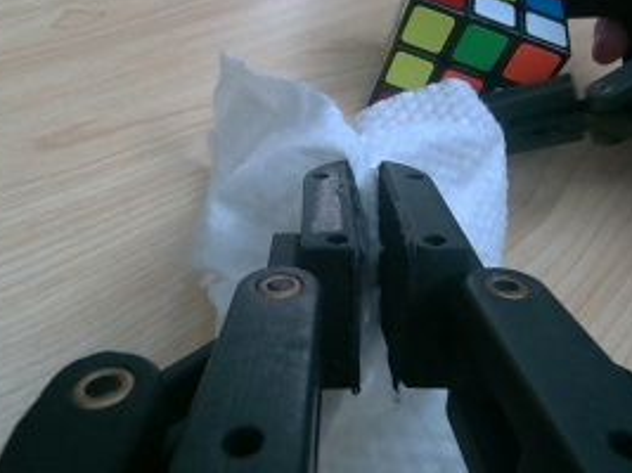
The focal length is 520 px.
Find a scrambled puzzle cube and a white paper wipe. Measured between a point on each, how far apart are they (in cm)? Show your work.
Scrambled puzzle cube: pixel (479, 31), depth ≈ 16.7 cm
White paper wipe: pixel (285, 133), depth ≈ 11.5 cm
Gap in the image plane ≈ 7.2 cm
Depth gap = 16.7 − 11.5 = 5.2 cm
Distance = √(gap in the image plane² + depth gap²) = √(7.2² + 5.2²) = 8.9 cm
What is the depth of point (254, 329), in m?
0.061
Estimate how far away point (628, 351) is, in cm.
17.0
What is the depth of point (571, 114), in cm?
16.8
